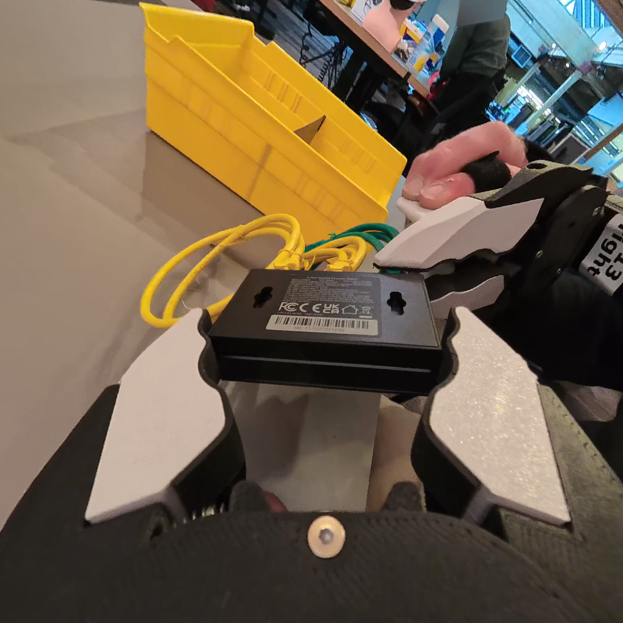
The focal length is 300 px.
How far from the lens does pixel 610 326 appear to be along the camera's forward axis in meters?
0.280

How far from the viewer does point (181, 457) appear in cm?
6.5

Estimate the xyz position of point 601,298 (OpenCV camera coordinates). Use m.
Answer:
(0.287, -0.012, 0.282)

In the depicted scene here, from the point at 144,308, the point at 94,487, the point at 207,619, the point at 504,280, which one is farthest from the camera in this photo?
the point at 144,308

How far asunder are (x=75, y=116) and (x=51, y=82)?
0.048 m

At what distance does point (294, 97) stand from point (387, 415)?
46.1cm

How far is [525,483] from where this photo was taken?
0.185 ft

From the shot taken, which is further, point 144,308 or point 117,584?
point 144,308

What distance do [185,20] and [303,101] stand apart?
0.568 ft

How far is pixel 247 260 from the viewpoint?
12.58 inches

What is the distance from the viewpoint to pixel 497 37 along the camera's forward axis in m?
1.791

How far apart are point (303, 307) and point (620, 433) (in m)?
0.275

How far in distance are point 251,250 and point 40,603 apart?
307mm

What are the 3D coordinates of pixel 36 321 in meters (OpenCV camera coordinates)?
(-0.170, 0.007, 0.197)

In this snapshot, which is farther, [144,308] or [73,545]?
[144,308]

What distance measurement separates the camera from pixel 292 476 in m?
0.214

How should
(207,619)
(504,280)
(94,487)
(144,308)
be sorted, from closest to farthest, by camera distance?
(207,619), (94,487), (504,280), (144,308)

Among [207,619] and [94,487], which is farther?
[94,487]

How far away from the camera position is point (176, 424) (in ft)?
0.238

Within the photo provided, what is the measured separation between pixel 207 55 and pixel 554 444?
49.9cm

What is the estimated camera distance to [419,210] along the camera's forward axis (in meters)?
0.162

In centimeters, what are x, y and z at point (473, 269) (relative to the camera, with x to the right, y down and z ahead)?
(9.6, -2.5, 17.3)

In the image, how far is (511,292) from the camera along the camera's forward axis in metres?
0.193
